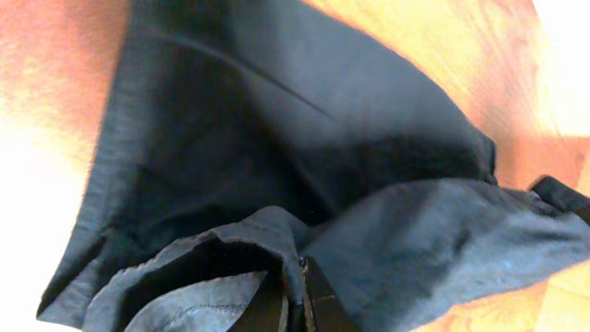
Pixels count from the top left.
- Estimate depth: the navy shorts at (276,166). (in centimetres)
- About 25.6 centimetres.
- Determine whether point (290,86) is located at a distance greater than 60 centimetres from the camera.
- No.
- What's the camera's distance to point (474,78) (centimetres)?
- About 42.3 centimetres.
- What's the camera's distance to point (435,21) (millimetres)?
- About 356 millimetres.
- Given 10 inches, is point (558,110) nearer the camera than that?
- No.
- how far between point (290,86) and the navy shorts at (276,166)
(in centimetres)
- About 6.9 centimetres.
